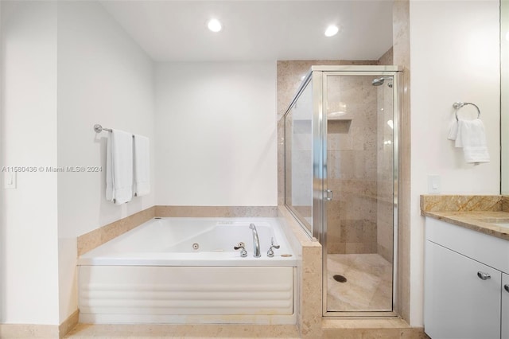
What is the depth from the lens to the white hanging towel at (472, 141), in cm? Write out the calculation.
Edges: (472, 119), (472, 163)
Real span parallel to the image plane ≈ 27.0 cm
Span in pixels = 163 - 119 = 44 px
Focal length ≈ 200 px
Depth = focal length * real span / span in pixels = 200 * 27.0 / 44 = 122.7 cm
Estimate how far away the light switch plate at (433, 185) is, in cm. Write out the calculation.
Edges: (434, 174), (434, 193)
Real span parallel to the image plane ≈ 12.0 cm
Span in pixels = 193 - 174 = 19 px
Depth = focal length * real span / span in pixels = 200 * 12.0 / 19 = 126.3 cm
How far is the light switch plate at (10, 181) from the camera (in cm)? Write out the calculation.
Edges: (10, 171), (10, 189)
Real span parallel to the image plane ≈ 11.3 cm
Span in pixels = 189 - 171 = 18 px
Depth = focal length * real span / span in pixels = 200 * 11.3 / 18 = 125.6 cm
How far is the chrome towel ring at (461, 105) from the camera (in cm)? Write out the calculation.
Edges: (454, 112), (480, 110)
Real span parallel to the image plane ≈ 16.6 cm
Span in pixels = sqrt((480 - 454)^2 + (112 - 110)^2) = 26 px
Depth = focal length * real span / span in pixels = 200 * 16.6 / 26 = 127.7 cm
